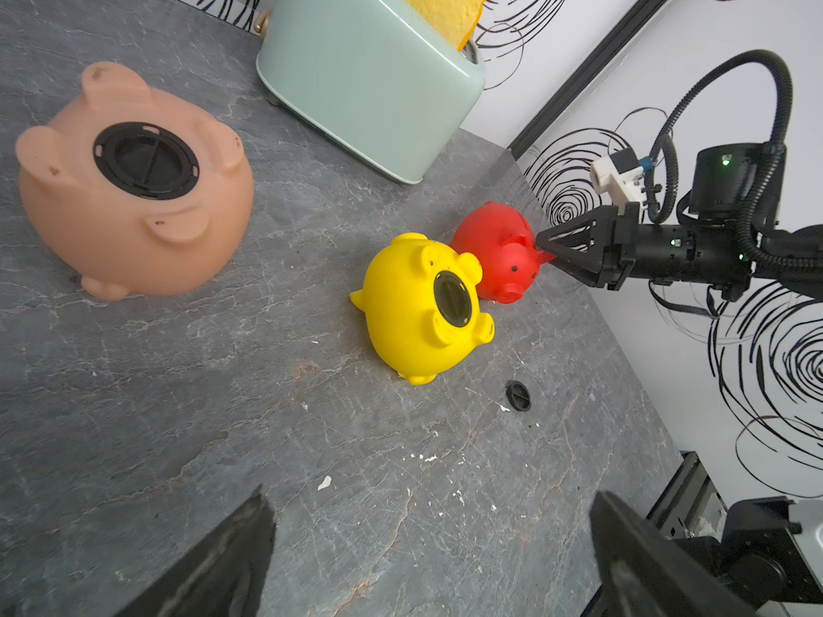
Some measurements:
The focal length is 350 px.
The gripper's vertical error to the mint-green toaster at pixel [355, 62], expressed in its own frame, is 14 cm up.
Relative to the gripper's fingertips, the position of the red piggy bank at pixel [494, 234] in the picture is higher.
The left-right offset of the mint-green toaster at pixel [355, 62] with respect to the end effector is 8 cm left.
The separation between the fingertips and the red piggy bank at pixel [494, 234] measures 34 cm.
